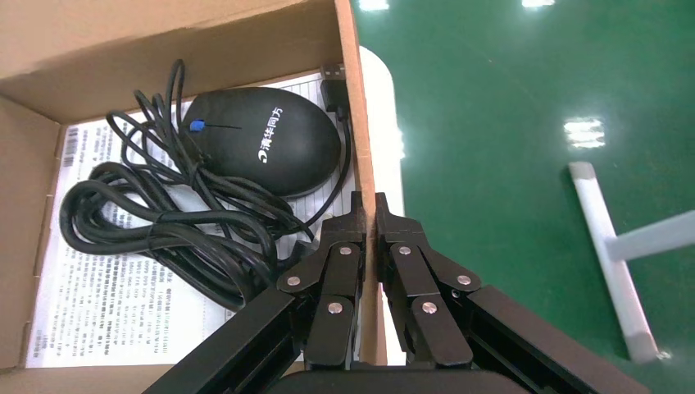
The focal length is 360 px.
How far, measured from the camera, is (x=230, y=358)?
76 millimetres

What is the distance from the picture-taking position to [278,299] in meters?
0.09

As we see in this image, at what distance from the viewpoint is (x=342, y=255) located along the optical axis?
112mm

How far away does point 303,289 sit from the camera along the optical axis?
0.10 m

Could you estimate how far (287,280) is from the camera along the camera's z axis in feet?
0.33

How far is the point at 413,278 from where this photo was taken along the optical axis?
9.9 cm
